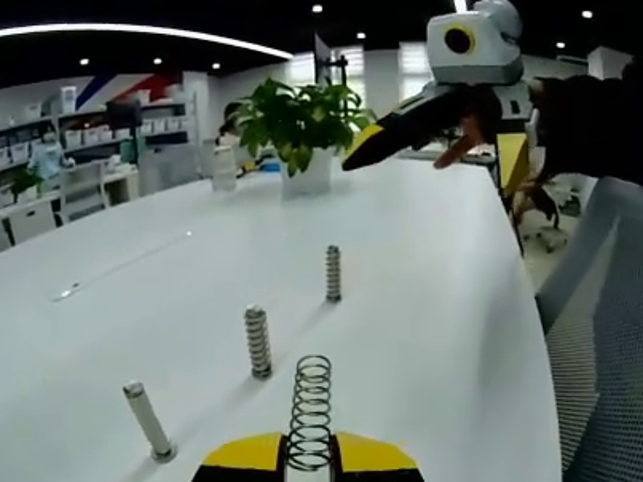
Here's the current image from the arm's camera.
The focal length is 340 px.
1. At what distance from the camera does pixel (437, 241) appear (centimeters)? Number only.
52
2. At what distance from the camera does pixel (47, 117) appear (centimeters)? Number only.
372
3. At what distance from the camera does pixel (522, 428) appear (centimeters)? Number only.
17
4. At what distance from the camera does pixel (35, 401) appear (centimeters)? Number only.
18
5. At what distance from the camera does pixel (366, 244) appear (centimeters)? Number only.
51
6. At what distance from the camera does pixel (562, 50) appear (centimeters)? Number only.
377
7. Determine whether pixel (385, 359) is positioned at a distance of less than 10 cm from the camera.
nope
8. In three-dimensional space, how far apart are pixel (366, 244) and pixel (522, 428) (centimeters)? Number only.
37
